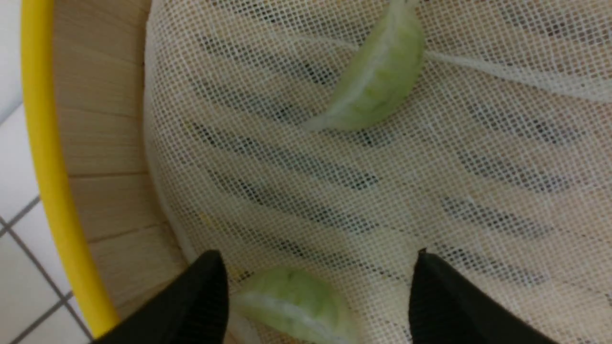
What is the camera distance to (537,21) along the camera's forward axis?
11.8cm

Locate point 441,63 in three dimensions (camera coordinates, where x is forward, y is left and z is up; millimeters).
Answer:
(123, -38, 32)

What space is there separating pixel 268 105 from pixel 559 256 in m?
0.093

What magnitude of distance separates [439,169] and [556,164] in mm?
31

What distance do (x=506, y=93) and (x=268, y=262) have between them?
85 mm

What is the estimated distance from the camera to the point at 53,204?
9.7cm

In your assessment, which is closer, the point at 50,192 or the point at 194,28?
the point at 50,192

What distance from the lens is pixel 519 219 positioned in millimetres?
121

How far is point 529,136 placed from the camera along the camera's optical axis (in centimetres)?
12.0

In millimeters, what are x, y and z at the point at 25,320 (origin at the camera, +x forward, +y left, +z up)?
(183, 119, -60)

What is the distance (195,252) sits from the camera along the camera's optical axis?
0.137m

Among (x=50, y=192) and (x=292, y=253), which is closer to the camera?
(x=50, y=192)

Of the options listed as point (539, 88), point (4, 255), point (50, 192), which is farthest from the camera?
point (4, 255)

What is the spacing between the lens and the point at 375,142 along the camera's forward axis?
127 mm

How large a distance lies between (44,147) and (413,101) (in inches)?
3.73

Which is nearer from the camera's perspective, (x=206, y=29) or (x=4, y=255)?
(x=206, y=29)

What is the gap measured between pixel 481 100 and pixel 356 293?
66 millimetres

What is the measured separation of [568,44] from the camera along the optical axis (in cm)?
11.7

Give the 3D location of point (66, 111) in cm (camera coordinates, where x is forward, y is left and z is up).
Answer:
(10.6, 5.9, 1.6)

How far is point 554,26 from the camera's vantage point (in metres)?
0.117

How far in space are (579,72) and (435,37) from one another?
0.039 meters

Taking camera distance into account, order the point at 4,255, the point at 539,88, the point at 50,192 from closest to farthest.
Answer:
the point at 50,192
the point at 539,88
the point at 4,255

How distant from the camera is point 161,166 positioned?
13.6 centimetres
